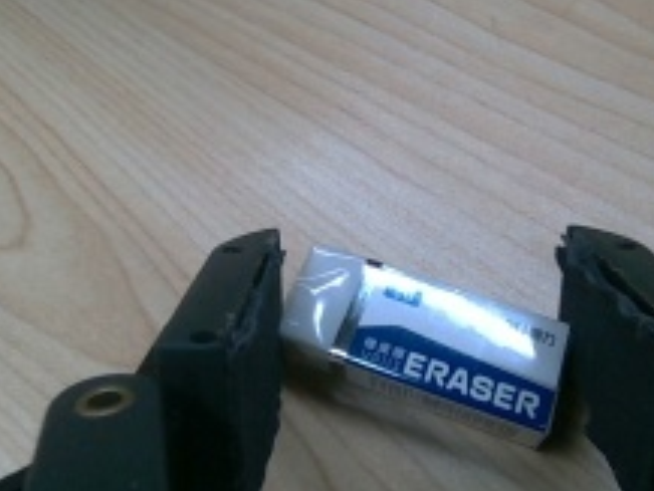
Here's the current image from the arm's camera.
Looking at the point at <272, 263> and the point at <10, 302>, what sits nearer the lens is the point at <272, 263>.
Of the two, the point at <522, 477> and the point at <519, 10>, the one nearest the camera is the point at <522, 477>.
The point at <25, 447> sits 108 millimetres from the camera.
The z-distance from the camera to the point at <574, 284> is 87 millimetres.
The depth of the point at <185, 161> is 134 millimetres.
